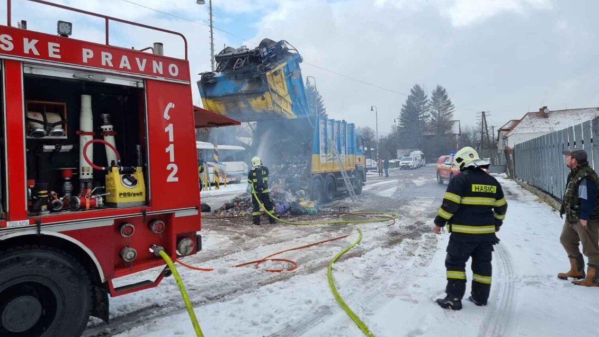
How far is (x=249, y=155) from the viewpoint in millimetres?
13640

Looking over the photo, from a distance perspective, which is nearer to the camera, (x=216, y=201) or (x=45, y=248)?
(x=45, y=248)

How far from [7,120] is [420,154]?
4790cm

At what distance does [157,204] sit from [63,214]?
794 mm

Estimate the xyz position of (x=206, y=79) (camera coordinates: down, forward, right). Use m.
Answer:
(-2.37, 10.31, -2.47)

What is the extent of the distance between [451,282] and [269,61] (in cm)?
749

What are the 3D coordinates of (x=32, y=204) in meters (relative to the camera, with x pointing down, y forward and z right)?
(0.29, 3.08, -2.11)

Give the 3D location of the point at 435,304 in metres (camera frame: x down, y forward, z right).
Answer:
(1.48, 4.24, 1.48)

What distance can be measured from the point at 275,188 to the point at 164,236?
764 cm

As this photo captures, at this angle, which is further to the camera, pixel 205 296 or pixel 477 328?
pixel 205 296

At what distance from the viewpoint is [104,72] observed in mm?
3329

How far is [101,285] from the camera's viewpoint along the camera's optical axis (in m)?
3.39

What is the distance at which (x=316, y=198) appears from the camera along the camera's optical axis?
12121mm

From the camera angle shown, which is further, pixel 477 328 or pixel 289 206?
pixel 289 206

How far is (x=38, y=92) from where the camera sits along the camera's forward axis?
3.46 metres

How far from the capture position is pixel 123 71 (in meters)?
3.43

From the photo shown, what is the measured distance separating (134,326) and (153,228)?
1.01 m

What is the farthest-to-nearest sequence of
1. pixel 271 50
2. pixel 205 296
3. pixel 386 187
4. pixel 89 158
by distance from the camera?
pixel 386 187
pixel 271 50
pixel 205 296
pixel 89 158

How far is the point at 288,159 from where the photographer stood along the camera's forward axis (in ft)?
41.3

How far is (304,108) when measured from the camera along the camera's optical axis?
11780mm

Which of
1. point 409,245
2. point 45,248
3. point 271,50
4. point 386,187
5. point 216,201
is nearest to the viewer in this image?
point 45,248

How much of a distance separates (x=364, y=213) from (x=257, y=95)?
4.29 meters

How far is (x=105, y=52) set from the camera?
334 cm
